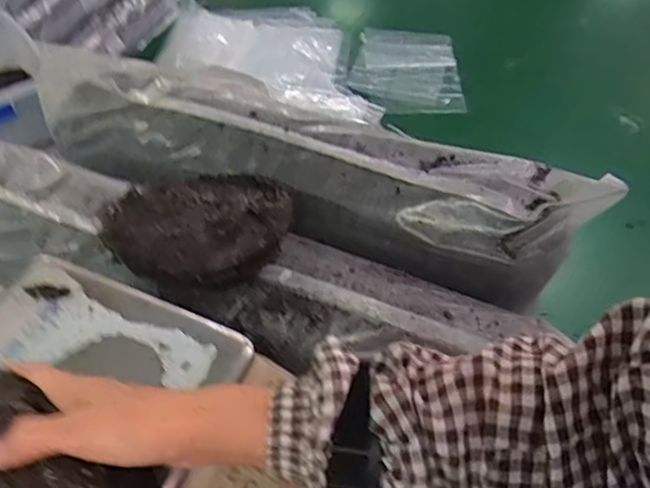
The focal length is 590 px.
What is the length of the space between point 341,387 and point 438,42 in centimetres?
217.9

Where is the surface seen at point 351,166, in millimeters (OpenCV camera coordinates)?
(34, -98, 739)

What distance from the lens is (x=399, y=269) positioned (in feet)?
2.32

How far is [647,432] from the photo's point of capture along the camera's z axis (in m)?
0.27

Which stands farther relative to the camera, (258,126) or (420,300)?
(258,126)

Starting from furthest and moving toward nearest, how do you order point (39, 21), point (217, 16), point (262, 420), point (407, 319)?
1. point (217, 16)
2. point (39, 21)
3. point (407, 319)
4. point (262, 420)

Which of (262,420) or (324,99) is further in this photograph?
(324,99)

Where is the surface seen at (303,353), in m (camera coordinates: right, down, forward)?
(-0.023, 0.116, 0.620)

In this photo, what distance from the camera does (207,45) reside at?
2331 mm

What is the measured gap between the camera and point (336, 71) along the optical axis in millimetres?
2165

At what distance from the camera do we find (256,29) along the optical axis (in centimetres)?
244.6

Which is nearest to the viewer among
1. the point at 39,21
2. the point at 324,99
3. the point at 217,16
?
the point at 39,21

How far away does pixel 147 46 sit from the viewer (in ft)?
7.17

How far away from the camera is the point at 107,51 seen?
6.719 ft

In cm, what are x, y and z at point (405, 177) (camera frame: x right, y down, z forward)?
(9.9, -8.3, 72.6)

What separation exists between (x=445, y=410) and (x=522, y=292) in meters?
0.42

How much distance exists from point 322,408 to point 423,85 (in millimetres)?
2041

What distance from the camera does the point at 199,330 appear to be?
0.49m

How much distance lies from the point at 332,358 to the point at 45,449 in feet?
0.54

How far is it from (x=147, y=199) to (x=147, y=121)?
7.35 inches

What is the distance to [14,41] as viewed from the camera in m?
1.23

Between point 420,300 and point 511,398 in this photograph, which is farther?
point 420,300

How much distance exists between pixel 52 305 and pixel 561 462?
41.6 centimetres
